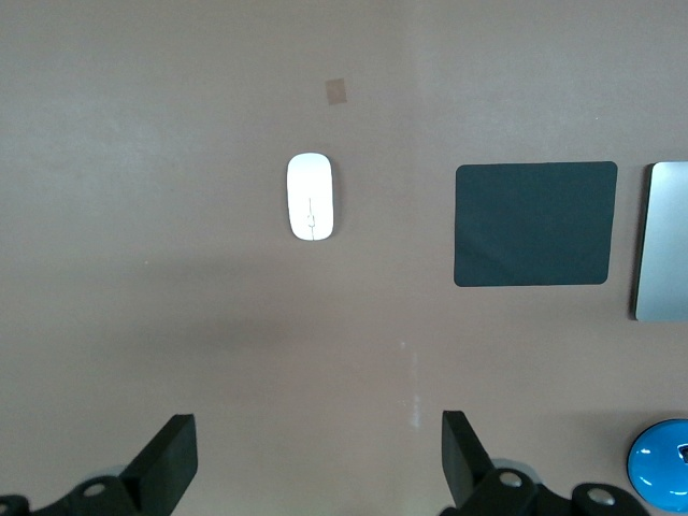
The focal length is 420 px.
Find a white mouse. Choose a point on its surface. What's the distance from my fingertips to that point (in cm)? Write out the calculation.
Where the fingertips would meet: at (321, 420), depth ≈ 16.4 cm
White mouse: at (309, 171), depth ≈ 53.4 cm
Forward = object depth − fingertip depth = 53.4 − 16.4 = 37.0 cm
Right of the fingertips ≈ -3.9 cm
Down from the fingertips ≈ -17.9 cm
Total distance = √(forward² + right² + down²) = √(37.0² + (-3.9)² + (-17.9)²) = 41.3 cm
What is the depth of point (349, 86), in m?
0.525
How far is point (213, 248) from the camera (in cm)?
57.1
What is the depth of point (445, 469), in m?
0.142
